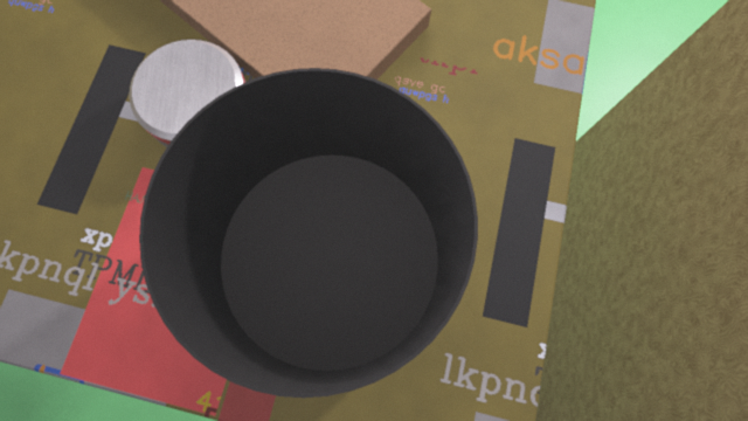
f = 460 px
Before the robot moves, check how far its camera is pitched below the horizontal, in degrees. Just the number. 75
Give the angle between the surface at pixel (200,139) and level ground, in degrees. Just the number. 90
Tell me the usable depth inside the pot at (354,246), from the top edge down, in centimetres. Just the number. 12.1
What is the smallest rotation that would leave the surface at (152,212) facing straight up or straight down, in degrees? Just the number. 90
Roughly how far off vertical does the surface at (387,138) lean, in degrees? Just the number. 0
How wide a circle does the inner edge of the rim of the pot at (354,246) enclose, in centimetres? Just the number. 16.3
